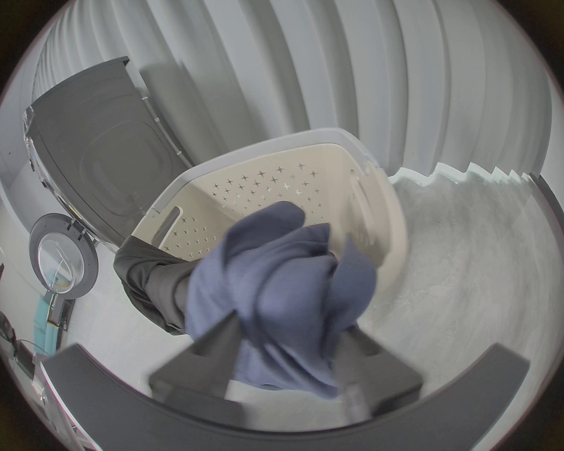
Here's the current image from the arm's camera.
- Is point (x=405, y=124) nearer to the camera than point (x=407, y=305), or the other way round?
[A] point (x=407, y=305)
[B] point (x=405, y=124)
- A
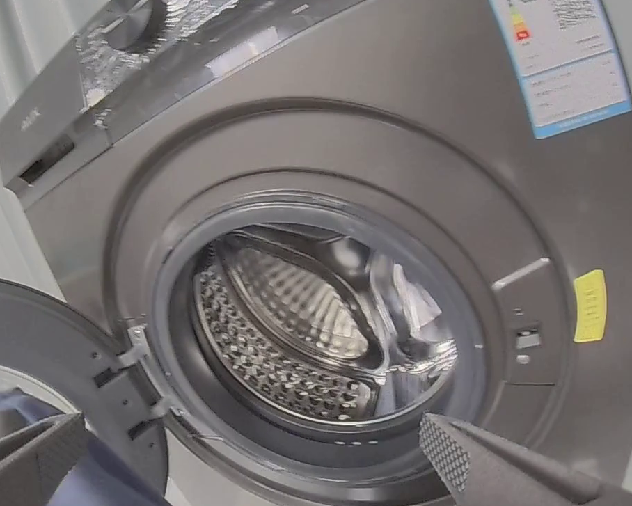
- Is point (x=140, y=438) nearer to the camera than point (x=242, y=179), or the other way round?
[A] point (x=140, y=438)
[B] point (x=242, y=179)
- B
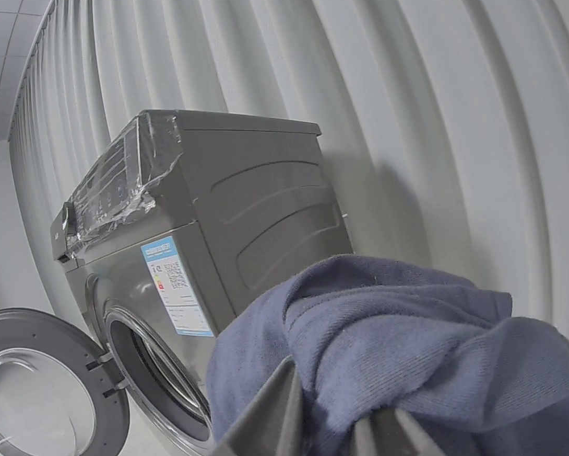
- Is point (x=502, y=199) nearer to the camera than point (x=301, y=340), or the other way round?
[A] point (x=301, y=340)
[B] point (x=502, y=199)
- A
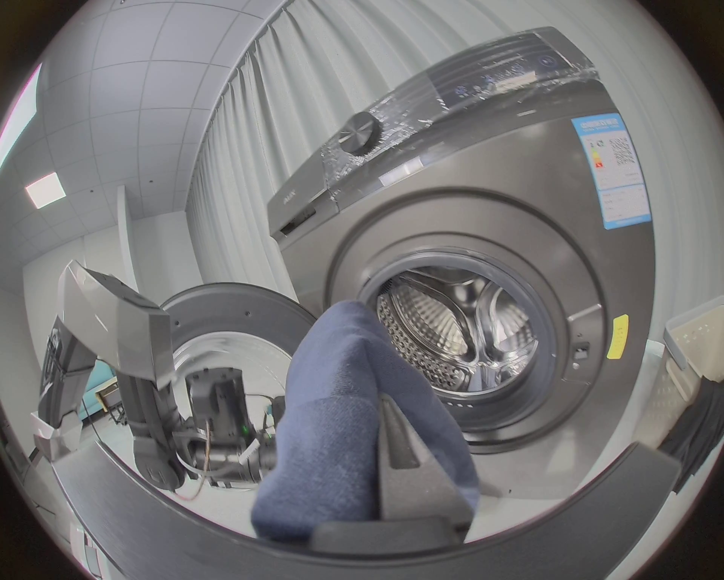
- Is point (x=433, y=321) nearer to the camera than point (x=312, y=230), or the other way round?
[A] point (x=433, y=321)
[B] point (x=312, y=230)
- B
